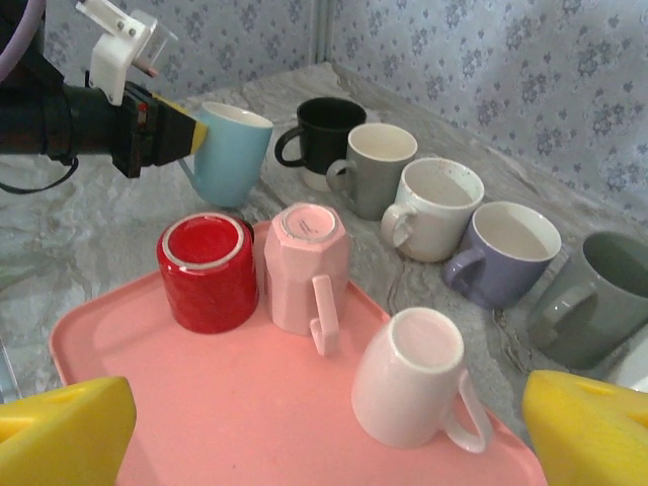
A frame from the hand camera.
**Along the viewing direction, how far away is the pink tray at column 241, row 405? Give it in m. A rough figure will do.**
~0.33 m.

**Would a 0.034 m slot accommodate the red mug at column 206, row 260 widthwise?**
No.

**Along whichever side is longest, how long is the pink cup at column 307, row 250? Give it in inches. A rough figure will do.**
~5 in.

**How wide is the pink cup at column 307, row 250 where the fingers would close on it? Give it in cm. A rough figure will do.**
~7 cm.

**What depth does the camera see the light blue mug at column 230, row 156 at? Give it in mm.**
~431 mm.

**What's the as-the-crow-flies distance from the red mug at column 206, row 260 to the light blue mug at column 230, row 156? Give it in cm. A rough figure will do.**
~15 cm.

